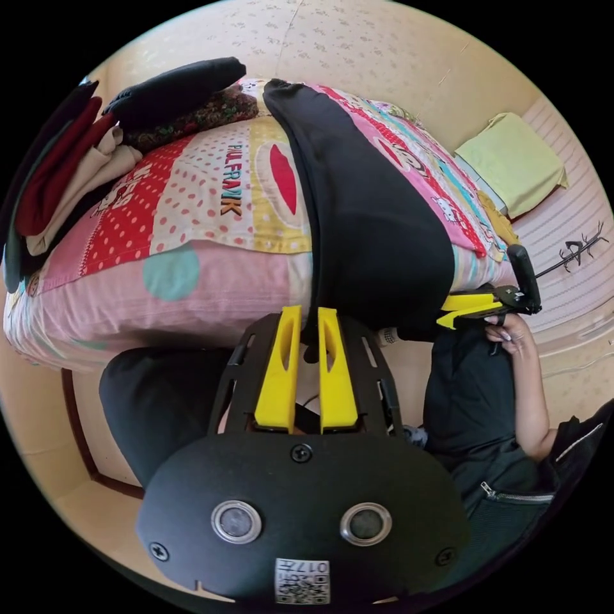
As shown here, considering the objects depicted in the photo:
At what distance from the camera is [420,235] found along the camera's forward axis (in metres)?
0.236

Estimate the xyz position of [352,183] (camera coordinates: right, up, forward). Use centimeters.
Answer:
(6.4, 19.3, 22.3)

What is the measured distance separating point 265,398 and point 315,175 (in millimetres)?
257

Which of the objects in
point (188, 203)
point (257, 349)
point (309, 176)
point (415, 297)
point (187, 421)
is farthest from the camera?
point (415, 297)

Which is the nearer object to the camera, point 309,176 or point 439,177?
point 309,176

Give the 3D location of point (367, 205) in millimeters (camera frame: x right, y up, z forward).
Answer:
(81, 149, 217)

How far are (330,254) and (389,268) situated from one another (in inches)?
3.50

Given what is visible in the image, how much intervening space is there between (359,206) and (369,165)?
14.7cm

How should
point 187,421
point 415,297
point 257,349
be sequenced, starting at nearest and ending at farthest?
point 257,349
point 187,421
point 415,297

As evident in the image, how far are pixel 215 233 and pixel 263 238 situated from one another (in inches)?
2.01

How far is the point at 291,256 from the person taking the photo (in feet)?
0.628

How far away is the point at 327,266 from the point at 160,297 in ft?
0.603

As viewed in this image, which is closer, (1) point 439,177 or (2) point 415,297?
(2) point 415,297

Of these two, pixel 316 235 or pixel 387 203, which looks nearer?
pixel 316 235

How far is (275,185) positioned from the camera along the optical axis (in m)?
0.195

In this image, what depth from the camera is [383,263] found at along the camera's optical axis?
221mm

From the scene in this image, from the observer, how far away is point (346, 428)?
0.198ft

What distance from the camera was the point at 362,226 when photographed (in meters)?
0.209

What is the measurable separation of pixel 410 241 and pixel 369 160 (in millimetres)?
202

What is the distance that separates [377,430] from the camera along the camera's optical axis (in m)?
0.057

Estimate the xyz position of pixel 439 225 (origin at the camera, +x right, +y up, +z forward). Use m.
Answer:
(0.233, 0.158, 0.251)

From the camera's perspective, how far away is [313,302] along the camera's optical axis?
0.210 meters

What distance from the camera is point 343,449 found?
1.82 inches
